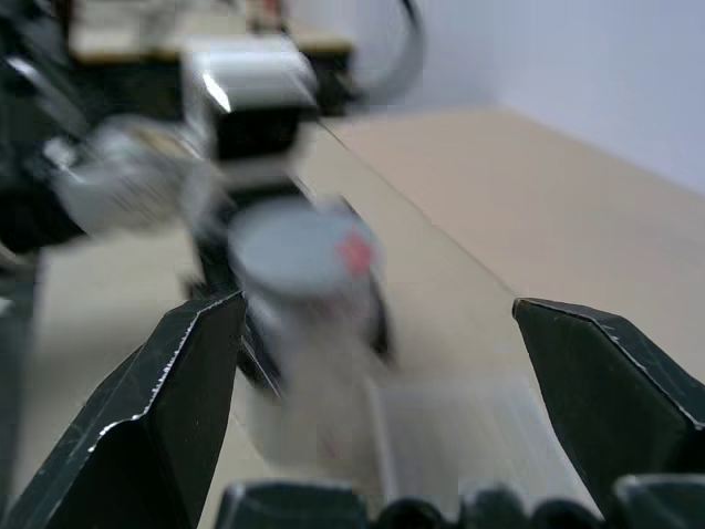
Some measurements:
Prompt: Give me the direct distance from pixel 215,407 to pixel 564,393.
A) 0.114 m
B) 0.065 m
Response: B

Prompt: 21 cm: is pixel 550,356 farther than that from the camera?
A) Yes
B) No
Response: B

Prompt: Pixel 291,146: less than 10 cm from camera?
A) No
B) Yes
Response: A

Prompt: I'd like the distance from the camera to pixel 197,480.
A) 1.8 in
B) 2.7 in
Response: B

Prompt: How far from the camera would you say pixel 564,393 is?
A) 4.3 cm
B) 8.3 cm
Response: B

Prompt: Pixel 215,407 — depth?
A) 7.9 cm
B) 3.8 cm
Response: A

